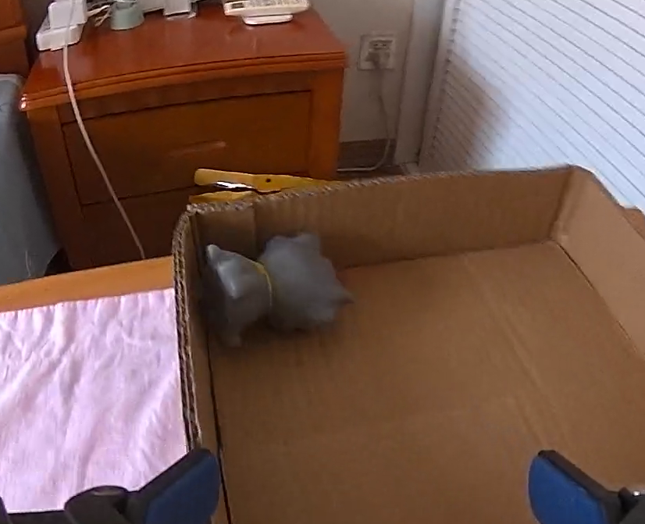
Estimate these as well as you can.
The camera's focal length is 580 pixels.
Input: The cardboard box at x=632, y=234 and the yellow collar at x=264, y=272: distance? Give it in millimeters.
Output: It comes to 211 mm.
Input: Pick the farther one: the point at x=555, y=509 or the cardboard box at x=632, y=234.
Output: That would be the cardboard box at x=632, y=234.
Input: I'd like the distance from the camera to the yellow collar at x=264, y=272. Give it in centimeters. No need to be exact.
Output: 30 cm or so.
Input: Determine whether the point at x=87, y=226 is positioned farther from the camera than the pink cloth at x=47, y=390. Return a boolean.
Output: true
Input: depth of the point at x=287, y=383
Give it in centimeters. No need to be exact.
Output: The point at x=287, y=383 sits about 29 cm away.
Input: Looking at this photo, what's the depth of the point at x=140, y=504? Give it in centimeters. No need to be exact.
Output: It's about 10 cm away.
